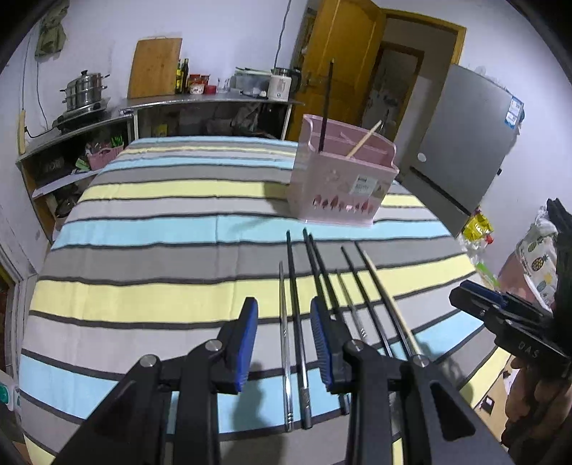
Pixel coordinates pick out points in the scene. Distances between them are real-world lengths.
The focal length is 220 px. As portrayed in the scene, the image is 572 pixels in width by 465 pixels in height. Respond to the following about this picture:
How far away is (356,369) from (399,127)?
339.8 cm

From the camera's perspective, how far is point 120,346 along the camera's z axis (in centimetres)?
13.8

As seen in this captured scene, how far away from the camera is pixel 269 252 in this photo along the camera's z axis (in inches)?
10.51

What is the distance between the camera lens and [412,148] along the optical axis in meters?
2.561

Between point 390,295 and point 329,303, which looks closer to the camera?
point 329,303

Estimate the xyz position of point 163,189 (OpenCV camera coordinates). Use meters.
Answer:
(-0.198, -0.073, 0.315)

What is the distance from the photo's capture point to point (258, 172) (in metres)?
0.414

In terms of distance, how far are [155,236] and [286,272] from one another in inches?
6.60

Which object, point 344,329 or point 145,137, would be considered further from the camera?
point 145,137

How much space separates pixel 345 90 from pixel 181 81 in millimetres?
1365

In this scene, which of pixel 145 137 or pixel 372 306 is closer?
pixel 372 306

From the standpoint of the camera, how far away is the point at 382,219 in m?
0.386

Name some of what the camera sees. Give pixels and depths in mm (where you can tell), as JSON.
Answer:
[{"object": "pink utensil holder", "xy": [342, 181], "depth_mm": 298}, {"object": "grey fridge", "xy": [466, 143]}, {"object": "striped table", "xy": [149, 251], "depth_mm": 224}, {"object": "wooden door", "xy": [344, 64], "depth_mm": 1424}]

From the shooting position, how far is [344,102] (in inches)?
68.59

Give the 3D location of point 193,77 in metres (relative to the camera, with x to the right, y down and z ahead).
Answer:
(-0.628, -1.084, 1.161)

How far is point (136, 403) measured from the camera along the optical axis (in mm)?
41

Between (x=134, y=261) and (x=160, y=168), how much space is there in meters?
0.223

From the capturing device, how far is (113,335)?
142mm
